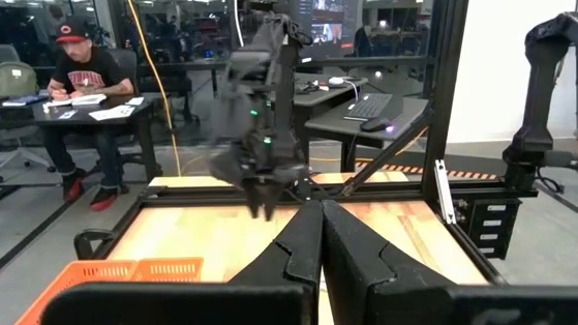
Tell me if the point at (130, 123) is farther away than the monitor located at (321, 4). True or false? True.
how far away is the point at (356, 130) from the camera in this shot
Report lengths in centimeters. Number only. 114
What's the distance between the person located at (87, 81) and the monitor located at (321, 4) in centimeters? Number only. 176
Estimate the real-world distance between the point at (185, 270) and the desk located at (80, 112). Report lengths in centimeters. Number only. 182
Tell me the distance from the viewpoint to the person located at (87, 81). Report lengths in centimeters. Number only. 222
